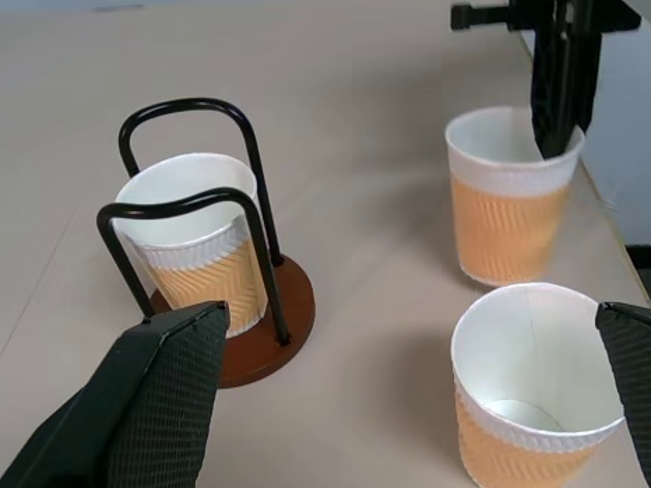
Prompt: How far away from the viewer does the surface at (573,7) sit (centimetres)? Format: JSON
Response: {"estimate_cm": 24.1}

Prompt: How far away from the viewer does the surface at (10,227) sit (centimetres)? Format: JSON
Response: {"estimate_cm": 42.5}

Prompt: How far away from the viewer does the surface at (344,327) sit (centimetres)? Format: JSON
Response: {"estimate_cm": 32.0}

